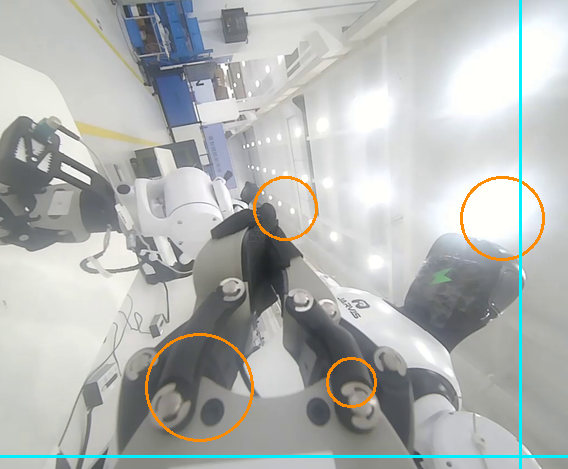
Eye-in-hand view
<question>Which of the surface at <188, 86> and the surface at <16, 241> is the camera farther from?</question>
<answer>The surface at <188, 86> lies farther out.</answer>
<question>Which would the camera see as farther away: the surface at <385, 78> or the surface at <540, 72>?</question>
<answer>The surface at <385, 78>.</answer>
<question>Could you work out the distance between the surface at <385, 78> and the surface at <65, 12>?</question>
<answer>Approximately 4.5 metres.</answer>
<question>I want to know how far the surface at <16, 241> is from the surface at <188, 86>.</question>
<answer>Roughly 6.7 metres in a straight line.</answer>
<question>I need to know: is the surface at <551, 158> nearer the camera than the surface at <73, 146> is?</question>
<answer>No.</answer>
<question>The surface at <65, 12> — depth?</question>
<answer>Maybe 2.4 metres.</answer>
